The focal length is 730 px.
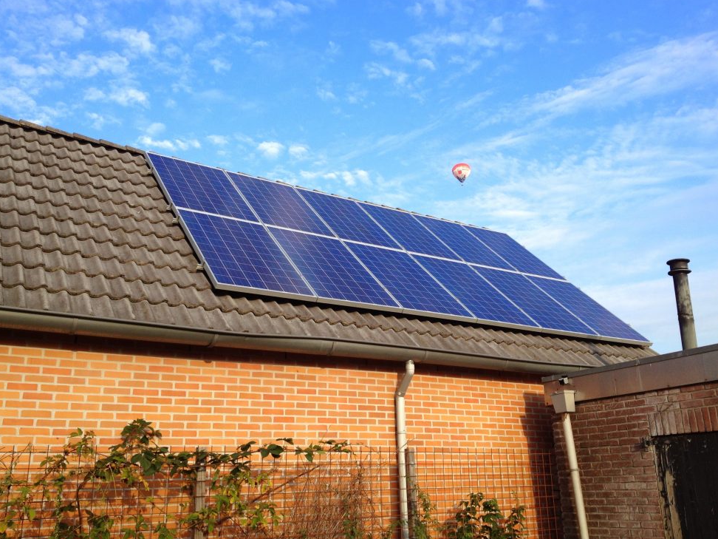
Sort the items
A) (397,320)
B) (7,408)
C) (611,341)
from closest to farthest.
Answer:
1. (7,408)
2. (397,320)
3. (611,341)

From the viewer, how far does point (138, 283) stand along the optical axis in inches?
286

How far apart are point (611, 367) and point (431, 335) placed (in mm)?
2112

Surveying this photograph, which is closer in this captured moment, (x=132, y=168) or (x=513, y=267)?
(x=132, y=168)

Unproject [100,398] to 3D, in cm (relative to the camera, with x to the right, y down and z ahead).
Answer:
(-234, 117, 664)

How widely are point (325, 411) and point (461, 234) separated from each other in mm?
6229

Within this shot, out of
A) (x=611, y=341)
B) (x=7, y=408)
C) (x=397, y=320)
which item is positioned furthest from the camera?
(x=611, y=341)

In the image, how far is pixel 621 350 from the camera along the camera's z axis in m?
11.2

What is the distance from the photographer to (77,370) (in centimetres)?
660

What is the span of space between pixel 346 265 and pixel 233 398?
2671 millimetres

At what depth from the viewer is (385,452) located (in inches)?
320

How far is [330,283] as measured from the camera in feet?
28.5

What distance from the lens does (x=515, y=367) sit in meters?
9.19

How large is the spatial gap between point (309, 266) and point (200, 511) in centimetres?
333

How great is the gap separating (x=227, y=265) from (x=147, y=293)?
116 centimetres

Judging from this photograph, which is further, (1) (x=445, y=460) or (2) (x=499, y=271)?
(2) (x=499, y=271)

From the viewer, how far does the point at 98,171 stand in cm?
972

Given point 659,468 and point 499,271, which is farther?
point 499,271

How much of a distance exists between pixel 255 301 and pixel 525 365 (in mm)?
3605

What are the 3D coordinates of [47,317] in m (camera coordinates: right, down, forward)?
(-2.63, 0.41, 6.18)

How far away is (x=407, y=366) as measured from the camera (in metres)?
8.29

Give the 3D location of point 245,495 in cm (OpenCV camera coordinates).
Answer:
(-108, 215, 699)

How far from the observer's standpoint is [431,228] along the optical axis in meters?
12.9
